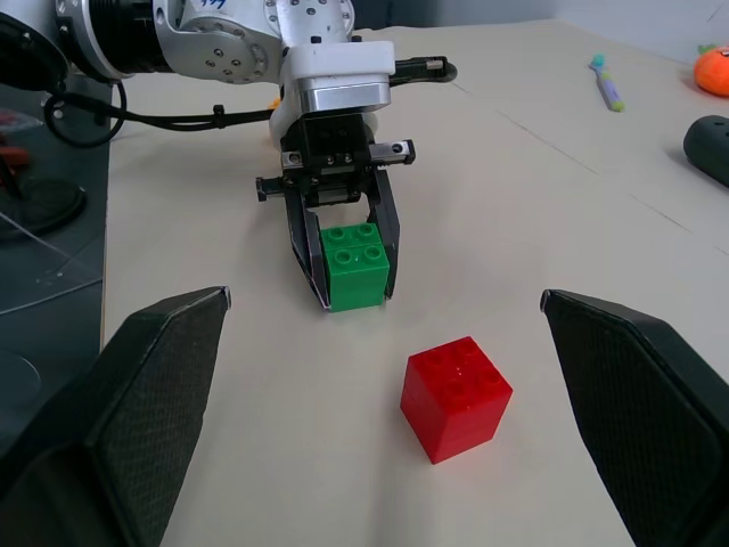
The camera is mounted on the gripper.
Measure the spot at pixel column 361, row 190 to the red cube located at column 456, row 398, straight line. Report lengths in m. 0.144 m.
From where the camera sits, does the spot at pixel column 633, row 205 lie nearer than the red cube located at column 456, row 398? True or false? False.
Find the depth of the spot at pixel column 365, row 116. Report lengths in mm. 248 mm.
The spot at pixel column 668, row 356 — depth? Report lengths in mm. 65 mm.
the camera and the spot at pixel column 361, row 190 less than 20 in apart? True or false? True.
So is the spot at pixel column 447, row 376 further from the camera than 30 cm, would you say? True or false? False.
